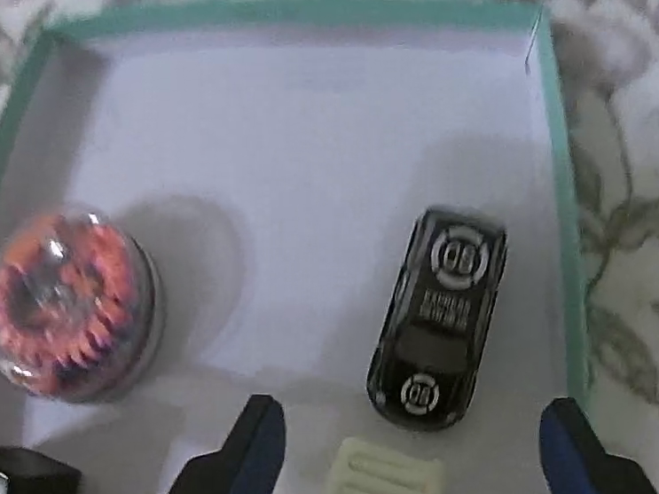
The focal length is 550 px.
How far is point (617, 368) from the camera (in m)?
0.190
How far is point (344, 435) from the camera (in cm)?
17.7
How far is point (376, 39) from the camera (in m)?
0.225
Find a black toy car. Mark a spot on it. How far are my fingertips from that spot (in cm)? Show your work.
Where the fingertips would meet: at (411, 413), depth ≈ 12.9 cm
Black toy car: at (439, 312), depth ≈ 16.2 cm
Forward = object depth - fingertip depth = 16.2 - 12.9 = 3.3 cm
Right of the fingertips ≈ 0.8 cm
Down from the fingertips ≈ -2.2 cm
Distance = √(forward² + right² + down²) = √(3.3² + 0.8² + (-2.2)²) = 4.0 cm
